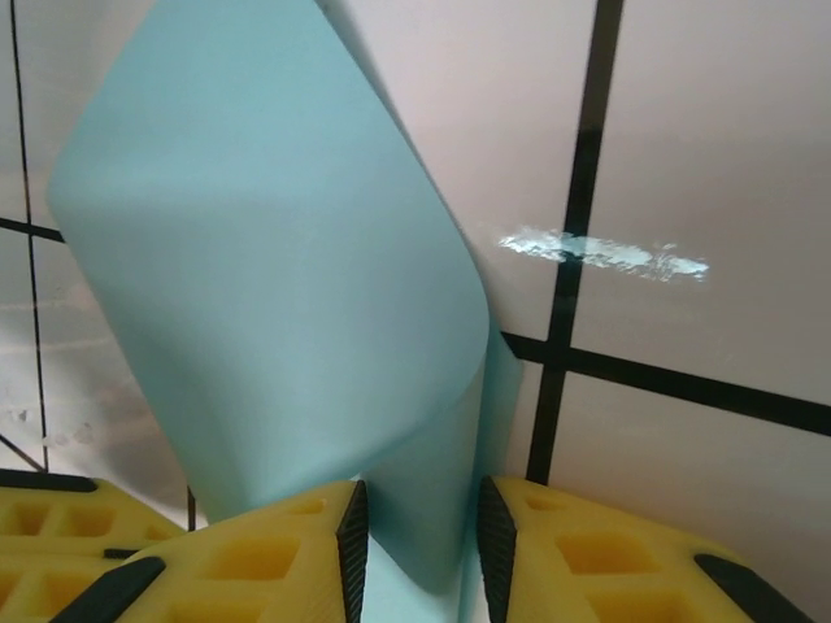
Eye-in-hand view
(1) How far is the curled sheet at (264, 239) from where the picture was taken? Answer in a sentence.
Solution: The z-distance from the camera to the curled sheet is 11.2 cm.
(2) Estimate how far the curled sheet sits to the left or right of the gripper tips. Answer in a sentence.
Solution: Measured sideways from the fingers, the position of the curled sheet is 3.5 cm left.
